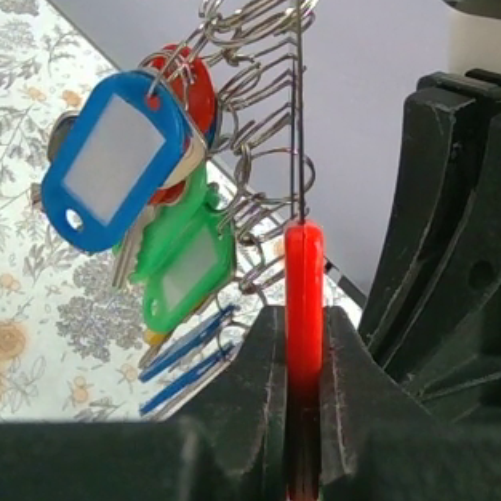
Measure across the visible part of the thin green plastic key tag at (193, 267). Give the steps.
Actual size ≈ 1.6 cm
Edges: (175, 254), (222, 288)
Size in the image = √((222 - 175)² + (288 - 254)²) = 58 px
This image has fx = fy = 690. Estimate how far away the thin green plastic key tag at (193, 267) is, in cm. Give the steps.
Depth = focal length · actual size / size in the image = 690 · 1.6 / 58 = 19.0 cm
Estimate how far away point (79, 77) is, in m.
0.717
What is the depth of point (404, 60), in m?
0.726
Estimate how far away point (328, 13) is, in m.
0.731
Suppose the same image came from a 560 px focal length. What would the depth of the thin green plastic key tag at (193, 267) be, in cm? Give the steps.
Depth = focal length · actual size / size in the image = 560 · 1.6 / 58 = 15.4 cm
